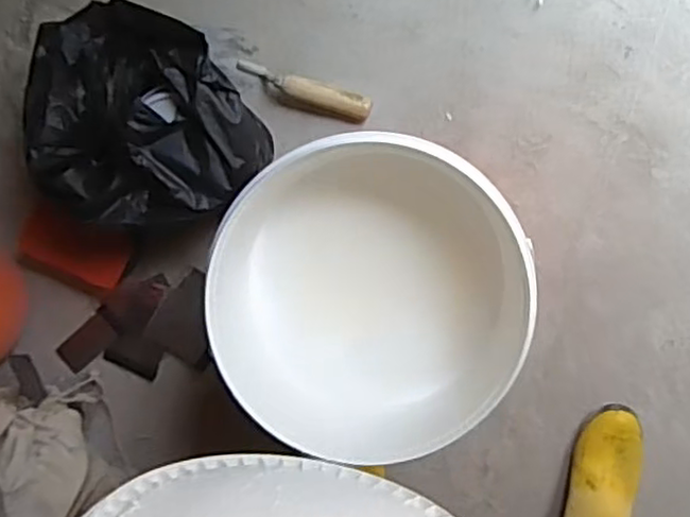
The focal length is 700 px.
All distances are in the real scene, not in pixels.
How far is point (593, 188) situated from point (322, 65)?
0.433 meters

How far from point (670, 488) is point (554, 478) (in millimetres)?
176

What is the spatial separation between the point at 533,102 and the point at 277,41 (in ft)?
1.244

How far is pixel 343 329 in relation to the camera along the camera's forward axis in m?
0.820

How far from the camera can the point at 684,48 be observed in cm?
93.1

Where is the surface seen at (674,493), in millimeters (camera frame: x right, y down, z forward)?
(496, 346, 1027)

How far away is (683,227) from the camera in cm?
96.5

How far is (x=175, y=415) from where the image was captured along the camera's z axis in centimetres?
109.2

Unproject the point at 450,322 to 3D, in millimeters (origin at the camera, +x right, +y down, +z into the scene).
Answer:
(125, 69, 796)

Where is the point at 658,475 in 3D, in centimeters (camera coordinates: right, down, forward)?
(47.3, 32.0, 102.9)

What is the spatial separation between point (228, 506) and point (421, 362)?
1.014ft

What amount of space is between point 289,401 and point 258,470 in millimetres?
190

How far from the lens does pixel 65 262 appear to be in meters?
1.069

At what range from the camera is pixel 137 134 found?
0.850 metres

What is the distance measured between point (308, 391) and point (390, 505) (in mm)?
235

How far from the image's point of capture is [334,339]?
822 millimetres

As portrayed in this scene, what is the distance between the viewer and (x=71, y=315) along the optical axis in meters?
1.131

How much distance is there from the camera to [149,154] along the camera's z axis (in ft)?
2.818
